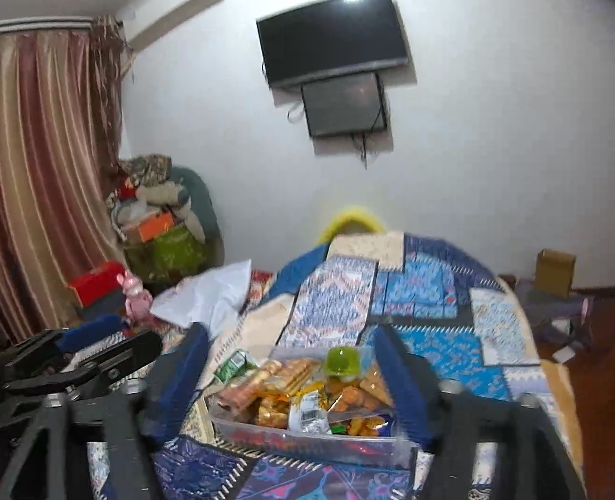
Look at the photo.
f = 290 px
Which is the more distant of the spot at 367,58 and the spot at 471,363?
Depth comparison of the spot at 367,58 and the spot at 471,363: the farther is the spot at 367,58.
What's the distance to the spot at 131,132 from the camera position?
The spot at 131,132 has a depth from the camera of 1880 mm.
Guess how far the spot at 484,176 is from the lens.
In camera coordinates, the spot at 484,176 has a depth of 1218 mm.
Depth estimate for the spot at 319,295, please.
The distance from the camera to the spot at 319,295 comes out to 665 mm.
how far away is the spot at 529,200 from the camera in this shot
The z-distance from the camera to the spot at 529,200 is 1158 mm.
